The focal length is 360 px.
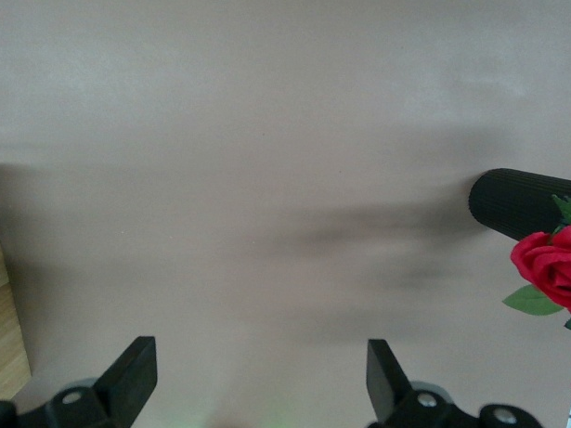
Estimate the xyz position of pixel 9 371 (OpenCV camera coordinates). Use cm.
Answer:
(-44.9, 25.7, 58.3)

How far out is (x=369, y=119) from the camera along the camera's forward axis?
0.547 m

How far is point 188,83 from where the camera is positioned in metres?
0.526

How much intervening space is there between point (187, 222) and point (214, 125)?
6.23 inches

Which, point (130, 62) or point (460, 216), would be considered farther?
point (460, 216)

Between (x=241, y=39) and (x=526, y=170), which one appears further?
(x=526, y=170)

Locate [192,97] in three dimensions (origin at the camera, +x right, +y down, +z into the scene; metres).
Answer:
(-0.137, -0.173, 0.531)

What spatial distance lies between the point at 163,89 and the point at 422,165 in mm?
412

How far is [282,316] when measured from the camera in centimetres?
62.2

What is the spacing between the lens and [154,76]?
522mm

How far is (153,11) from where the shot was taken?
50.1 centimetres

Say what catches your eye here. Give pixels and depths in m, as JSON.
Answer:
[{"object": "red rose", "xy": [555, 260], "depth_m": 0.228}]

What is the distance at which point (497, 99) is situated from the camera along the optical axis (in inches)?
21.47

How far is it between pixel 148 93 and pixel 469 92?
482 millimetres

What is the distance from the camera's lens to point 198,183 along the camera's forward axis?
0.562m

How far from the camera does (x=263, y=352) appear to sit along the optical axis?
63.8 centimetres

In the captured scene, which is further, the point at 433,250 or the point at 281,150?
the point at 433,250

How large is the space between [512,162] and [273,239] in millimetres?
405
